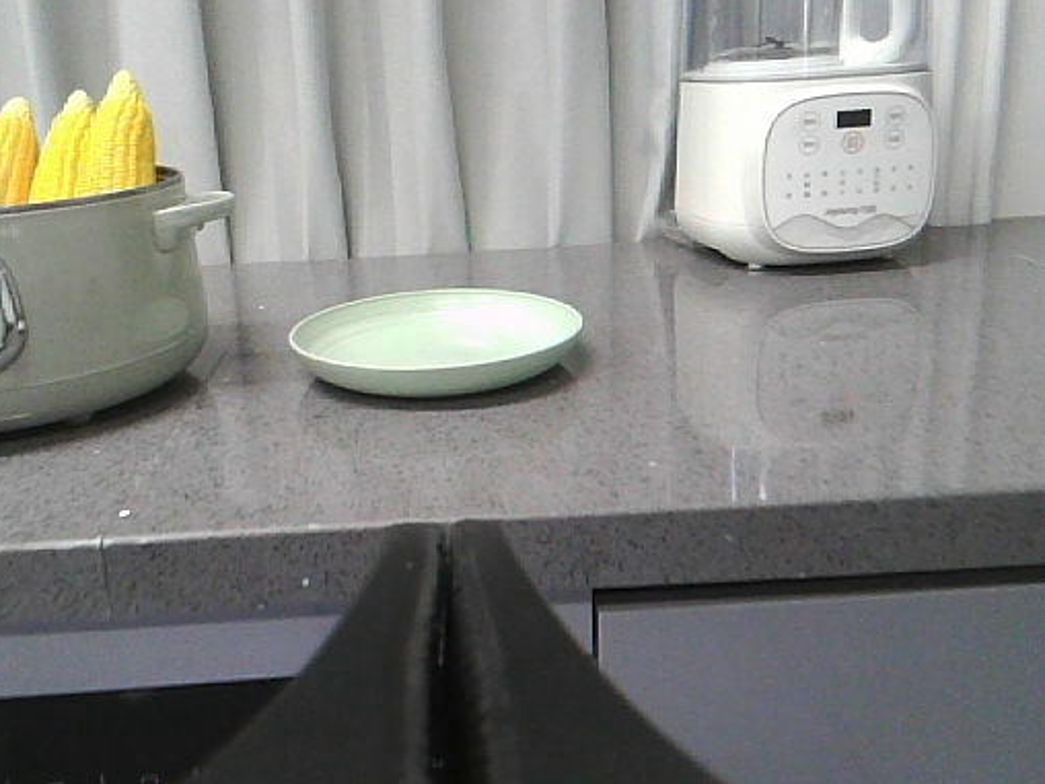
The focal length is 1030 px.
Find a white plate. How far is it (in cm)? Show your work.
Location: (433, 342)
Edge pixels: (291, 342), (572, 342)
Size in the image = 572 - 291 = 281 px
Actual size ≈ 18.8 cm
Distance from the camera = focal length × actual size / size in the image = 1030 × 18.8 / 281 = 68.9 cm
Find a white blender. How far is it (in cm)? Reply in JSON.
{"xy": [807, 143], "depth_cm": 85.4}
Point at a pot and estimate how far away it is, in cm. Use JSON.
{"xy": [7, 317], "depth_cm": 55.3}
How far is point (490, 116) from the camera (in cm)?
106.3
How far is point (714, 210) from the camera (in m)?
0.92
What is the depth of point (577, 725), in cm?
7.8
